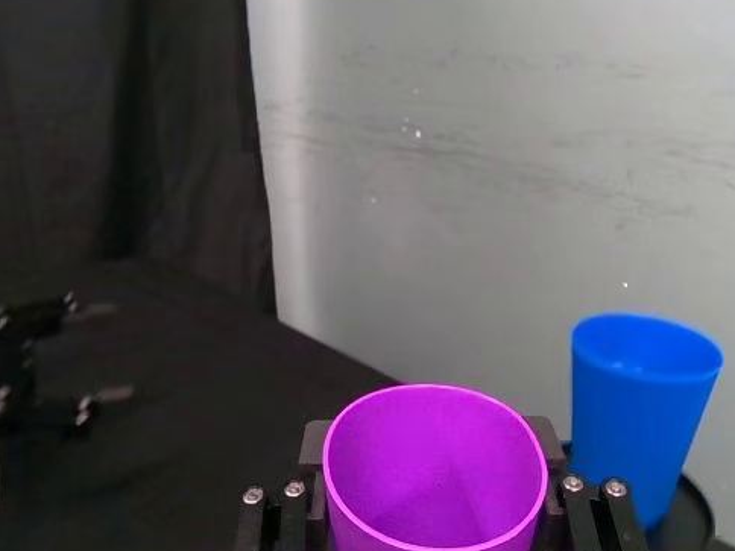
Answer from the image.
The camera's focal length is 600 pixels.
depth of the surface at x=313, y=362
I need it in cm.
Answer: Close to 59.8 centimeters.
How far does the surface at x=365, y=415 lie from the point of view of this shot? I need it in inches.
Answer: 6.4 inches or so.
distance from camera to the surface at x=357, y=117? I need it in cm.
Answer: The surface at x=357, y=117 sits about 91.0 centimeters away.
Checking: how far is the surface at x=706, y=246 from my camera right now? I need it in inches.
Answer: 24.2 inches.
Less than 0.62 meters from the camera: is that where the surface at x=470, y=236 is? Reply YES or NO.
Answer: NO.
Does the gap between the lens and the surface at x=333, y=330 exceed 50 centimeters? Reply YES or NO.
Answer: YES.
